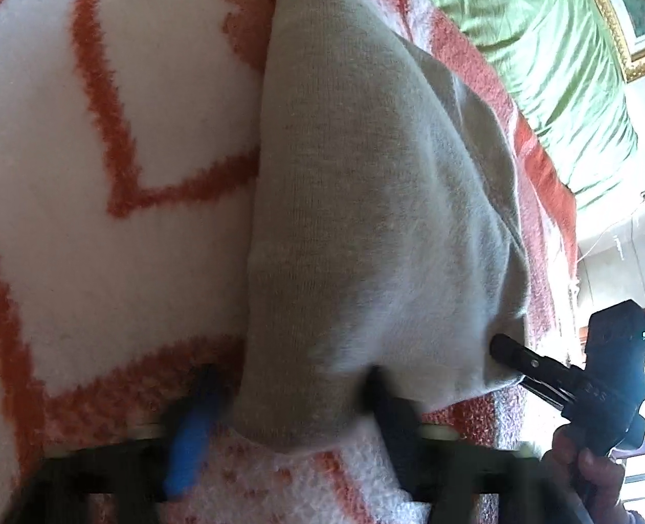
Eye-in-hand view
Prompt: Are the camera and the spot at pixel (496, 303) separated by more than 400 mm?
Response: No.

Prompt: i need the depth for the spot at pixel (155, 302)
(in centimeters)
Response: 10.5 cm.

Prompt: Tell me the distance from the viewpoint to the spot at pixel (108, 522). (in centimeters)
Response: 6.5 cm.

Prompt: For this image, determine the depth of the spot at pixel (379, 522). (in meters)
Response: 0.133 m.

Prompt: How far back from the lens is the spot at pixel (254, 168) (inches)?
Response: 5.8 in.

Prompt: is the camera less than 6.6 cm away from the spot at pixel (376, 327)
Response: No.

